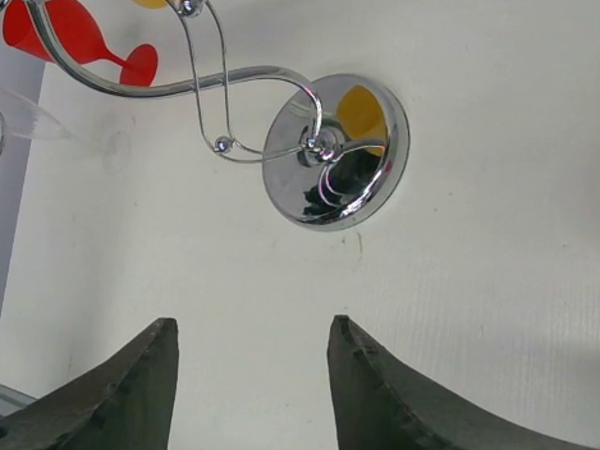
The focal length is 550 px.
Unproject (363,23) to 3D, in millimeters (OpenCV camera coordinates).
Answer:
(58, -189, 537)

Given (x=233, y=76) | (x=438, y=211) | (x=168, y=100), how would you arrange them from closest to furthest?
(x=233, y=76) < (x=438, y=211) < (x=168, y=100)

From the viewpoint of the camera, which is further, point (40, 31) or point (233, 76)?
point (233, 76)

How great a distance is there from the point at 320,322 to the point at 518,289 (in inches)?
6.67

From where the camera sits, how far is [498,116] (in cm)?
44.5

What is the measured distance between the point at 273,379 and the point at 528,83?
0.33 meters

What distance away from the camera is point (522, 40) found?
447 mm

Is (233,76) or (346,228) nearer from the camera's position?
(233,76)

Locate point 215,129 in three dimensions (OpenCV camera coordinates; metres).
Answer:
(-0.096, -0.106, 0.623)

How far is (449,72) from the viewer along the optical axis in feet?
1.56

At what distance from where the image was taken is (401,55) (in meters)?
0.51

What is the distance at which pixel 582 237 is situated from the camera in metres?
0.39

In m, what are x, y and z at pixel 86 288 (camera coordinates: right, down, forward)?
(-0.283, 0.083, 0.704)

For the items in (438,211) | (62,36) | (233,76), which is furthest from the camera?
(62,36)

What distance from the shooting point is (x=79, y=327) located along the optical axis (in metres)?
0.70

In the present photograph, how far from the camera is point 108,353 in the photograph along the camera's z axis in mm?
655

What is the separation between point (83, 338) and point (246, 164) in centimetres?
32.4

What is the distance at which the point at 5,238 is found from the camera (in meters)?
0.85

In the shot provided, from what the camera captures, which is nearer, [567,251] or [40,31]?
[40,31]

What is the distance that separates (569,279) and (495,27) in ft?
0.69

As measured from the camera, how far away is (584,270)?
0.39m

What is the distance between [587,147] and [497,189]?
0.214ft

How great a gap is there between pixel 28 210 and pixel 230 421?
1.672ft
